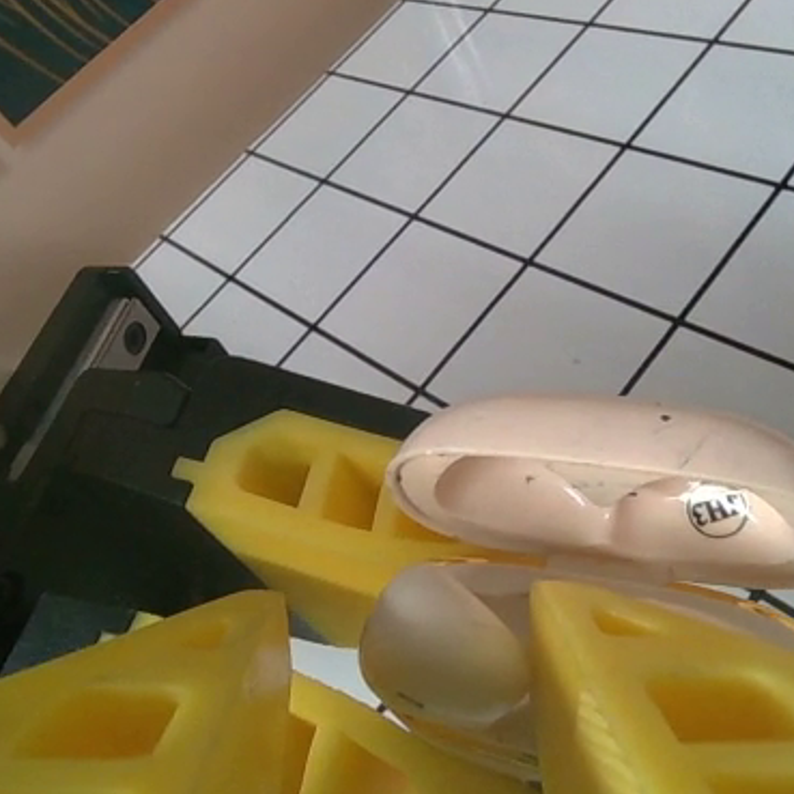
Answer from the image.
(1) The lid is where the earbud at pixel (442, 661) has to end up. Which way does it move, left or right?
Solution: right
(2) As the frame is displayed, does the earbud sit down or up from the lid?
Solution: down
